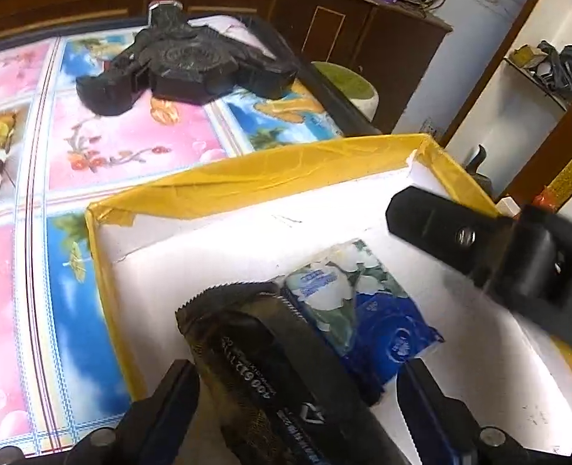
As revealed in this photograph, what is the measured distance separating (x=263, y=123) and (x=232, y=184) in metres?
0.122

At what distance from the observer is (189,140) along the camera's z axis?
10.24 inches

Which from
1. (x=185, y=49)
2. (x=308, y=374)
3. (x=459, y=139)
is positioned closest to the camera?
(x=308, y=374)

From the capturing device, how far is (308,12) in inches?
42.09

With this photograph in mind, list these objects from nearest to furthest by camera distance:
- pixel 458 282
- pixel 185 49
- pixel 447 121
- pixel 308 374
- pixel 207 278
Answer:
1. pixel 308 374
2. pixel 207 278
3. pixel 458 282
4. pixel 185 49
5. pixel 447 121

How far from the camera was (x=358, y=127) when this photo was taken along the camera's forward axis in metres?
0.328

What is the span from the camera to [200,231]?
19.7cm

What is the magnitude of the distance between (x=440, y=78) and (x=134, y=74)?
1.368m

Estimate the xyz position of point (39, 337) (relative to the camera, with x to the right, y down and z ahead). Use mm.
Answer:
(-123, 48, 143)

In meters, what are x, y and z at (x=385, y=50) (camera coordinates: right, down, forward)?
(0.354, -0.676, 1.179)

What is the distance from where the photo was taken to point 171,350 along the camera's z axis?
15.5 centimetres

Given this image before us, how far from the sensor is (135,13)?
2.785 ft

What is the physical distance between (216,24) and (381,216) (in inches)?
13.11

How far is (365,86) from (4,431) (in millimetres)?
1171

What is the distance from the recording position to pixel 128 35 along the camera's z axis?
361mm

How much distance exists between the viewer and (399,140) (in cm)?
24.6

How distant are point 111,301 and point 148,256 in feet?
0.164

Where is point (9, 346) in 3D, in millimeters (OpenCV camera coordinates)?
(-138, 52, 134)

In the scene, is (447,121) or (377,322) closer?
(377,322)

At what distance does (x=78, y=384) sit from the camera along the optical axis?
0.446 ft

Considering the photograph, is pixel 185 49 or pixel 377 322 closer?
pixel 377 322

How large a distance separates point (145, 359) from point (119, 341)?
0.034m
